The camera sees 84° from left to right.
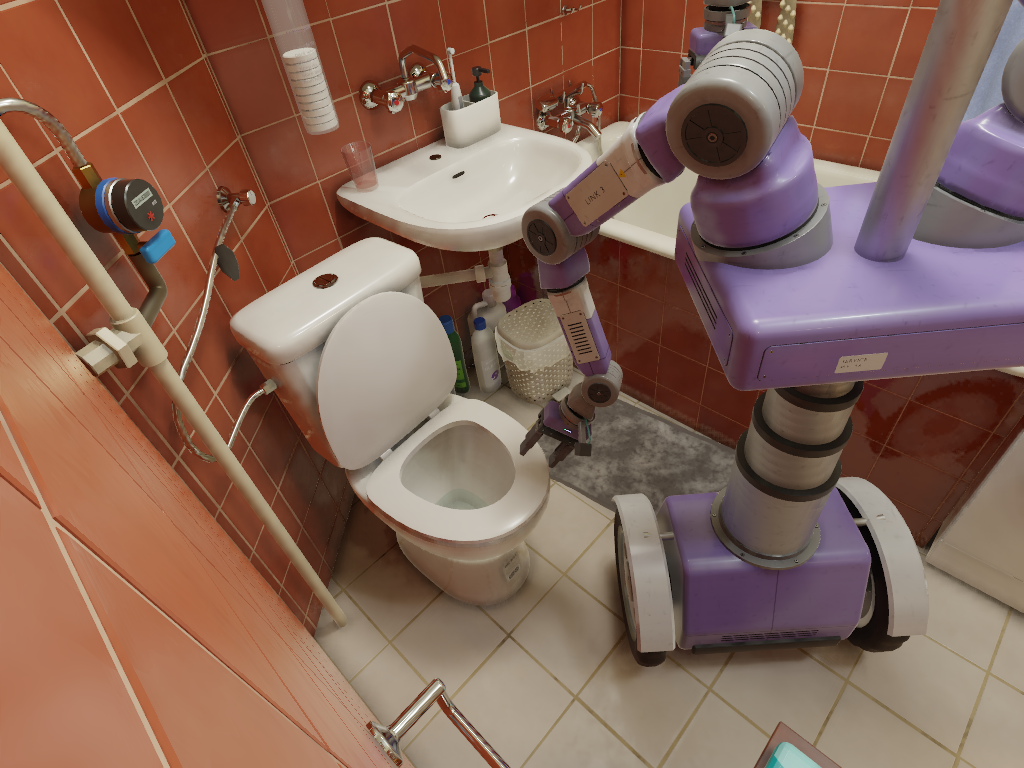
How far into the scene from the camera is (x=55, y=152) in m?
0.750

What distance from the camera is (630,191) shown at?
0.707 m

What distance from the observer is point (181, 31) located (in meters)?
1.019

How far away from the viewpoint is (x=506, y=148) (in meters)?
1.515

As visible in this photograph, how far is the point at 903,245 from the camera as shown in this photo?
62.2 cm

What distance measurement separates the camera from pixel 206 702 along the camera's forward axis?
4.02 inches

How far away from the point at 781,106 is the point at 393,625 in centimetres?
134.3

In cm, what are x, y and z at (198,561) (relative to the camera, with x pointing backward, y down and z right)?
(-26.3, 8.3, -14.6)

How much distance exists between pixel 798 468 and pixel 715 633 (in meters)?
0.435

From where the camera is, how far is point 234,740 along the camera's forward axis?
0.331 ft

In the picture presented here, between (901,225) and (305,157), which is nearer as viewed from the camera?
(901,225)

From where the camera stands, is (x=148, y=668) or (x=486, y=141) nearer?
(x=148, y=668)

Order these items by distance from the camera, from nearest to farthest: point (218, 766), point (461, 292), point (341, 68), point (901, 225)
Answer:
point (218, 766) < point (901, 225) < point (341, 68) < point (461, 292)

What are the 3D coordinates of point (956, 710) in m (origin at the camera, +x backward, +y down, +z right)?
(-1.155, 0.667, 0.908)

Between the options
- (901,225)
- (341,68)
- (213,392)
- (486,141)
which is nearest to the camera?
(901,225)

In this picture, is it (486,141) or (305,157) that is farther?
(486,141)

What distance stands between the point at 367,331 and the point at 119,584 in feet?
3.324

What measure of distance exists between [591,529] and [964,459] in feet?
2.801

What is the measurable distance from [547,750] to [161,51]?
1.507 m

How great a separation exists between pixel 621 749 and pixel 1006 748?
74.2 centimetres

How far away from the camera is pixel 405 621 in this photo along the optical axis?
141.2cm

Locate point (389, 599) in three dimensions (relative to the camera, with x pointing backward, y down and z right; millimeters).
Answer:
(-1458, 556, -316)

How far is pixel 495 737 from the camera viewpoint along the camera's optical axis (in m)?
1.207
